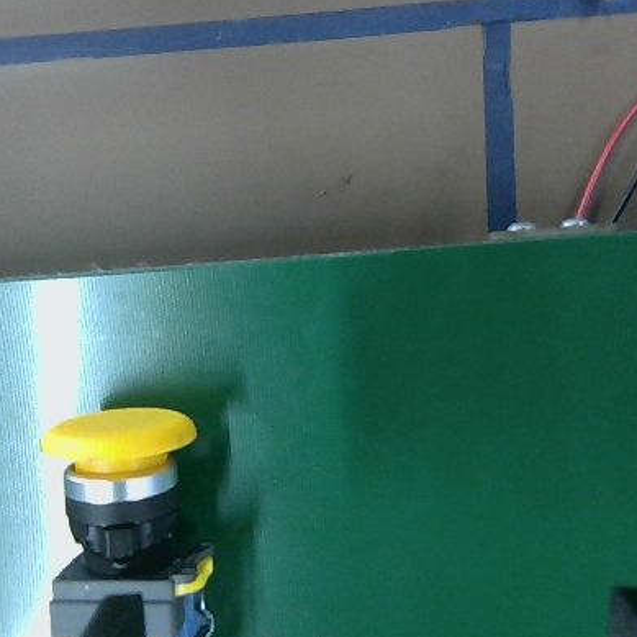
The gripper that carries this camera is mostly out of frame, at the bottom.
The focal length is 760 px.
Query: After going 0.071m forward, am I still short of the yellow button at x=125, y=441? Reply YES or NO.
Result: NO.
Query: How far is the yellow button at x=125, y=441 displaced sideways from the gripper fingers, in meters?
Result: Around 0.06m to the left.
